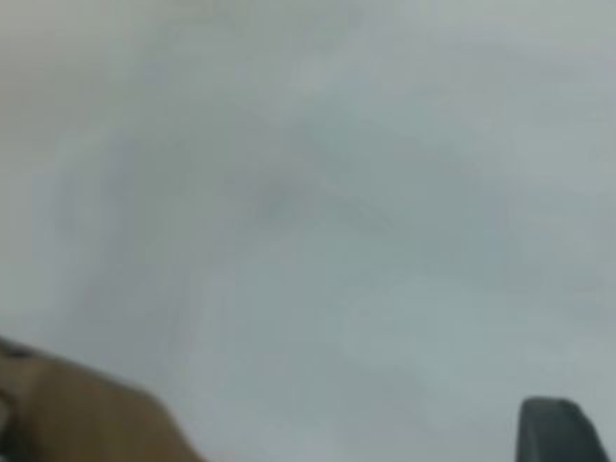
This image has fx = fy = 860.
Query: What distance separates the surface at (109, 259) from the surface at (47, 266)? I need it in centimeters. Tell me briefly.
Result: About 3.4 cm.
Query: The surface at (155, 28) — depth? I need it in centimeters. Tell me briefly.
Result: About 52.6 cm from the camera.
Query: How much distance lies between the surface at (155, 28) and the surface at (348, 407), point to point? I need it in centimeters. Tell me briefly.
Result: The distance is about 26.0 cm.
